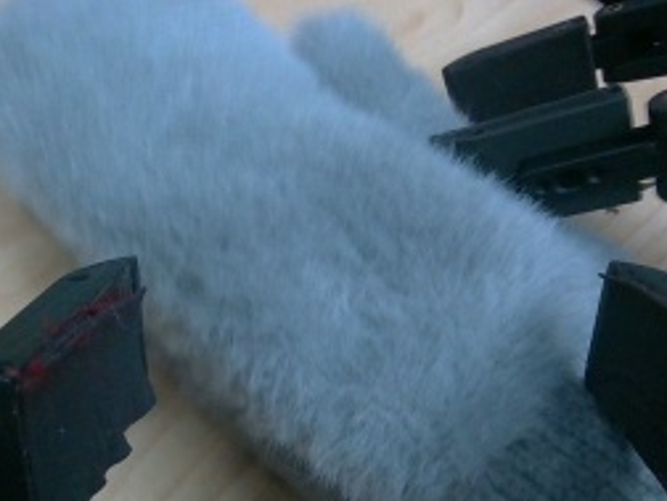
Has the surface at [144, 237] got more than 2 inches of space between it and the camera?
yep
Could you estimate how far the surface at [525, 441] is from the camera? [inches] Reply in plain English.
In this image, the depth of the surface at [525, 441] is roughly 3.2 inches.
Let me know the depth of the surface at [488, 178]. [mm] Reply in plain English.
The estimated depth of the surface at [488, 178] from the camera is 106 millimeters.
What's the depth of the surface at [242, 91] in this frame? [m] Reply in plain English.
The z-distance from the camera to the surface at [242, 91] is 0.109 meters.
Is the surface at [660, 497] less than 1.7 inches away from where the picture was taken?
nope
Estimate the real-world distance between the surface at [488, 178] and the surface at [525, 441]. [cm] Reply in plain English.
The surface at [488, 178] and the surface at [525, 441] sit about 4.7 centimeters from each other.
